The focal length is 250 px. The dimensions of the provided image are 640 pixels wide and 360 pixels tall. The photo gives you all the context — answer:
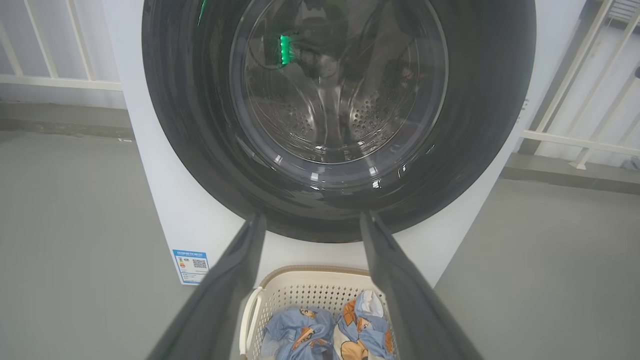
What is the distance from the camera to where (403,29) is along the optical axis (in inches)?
12.53

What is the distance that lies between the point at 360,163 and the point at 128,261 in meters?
0.630

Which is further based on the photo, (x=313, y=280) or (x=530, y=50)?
(x=313, y=280)

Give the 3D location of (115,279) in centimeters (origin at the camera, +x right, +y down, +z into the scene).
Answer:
(-49.0, 21.0, 56.8)

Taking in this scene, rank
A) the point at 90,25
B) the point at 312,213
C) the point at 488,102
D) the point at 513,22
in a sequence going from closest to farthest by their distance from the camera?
the point at 513,22, the point at 488,102, the point at 312,213, the point at 90,25

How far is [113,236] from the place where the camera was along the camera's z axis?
672mm

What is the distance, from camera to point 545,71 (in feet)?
1.089

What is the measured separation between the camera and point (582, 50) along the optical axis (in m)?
1.085

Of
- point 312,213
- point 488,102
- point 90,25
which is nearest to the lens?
point 488,102

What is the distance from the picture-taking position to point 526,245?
857 mm

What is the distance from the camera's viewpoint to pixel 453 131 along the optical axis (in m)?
0.356

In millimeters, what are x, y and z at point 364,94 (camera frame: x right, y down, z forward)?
(67, -151, 384)

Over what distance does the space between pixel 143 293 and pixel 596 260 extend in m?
1.415

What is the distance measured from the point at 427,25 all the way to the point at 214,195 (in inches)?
14.98

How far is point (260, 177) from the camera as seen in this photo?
396mm

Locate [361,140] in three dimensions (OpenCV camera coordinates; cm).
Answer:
(7.0, -8.7, 42.3)

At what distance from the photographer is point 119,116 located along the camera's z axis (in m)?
1.215

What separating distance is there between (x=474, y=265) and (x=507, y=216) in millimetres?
416

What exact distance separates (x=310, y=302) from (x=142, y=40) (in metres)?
0.527

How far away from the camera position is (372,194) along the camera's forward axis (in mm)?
417

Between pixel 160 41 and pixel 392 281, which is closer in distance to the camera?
pixel 392 281

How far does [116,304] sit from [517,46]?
83.3 cm

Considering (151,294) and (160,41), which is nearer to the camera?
(160,41)
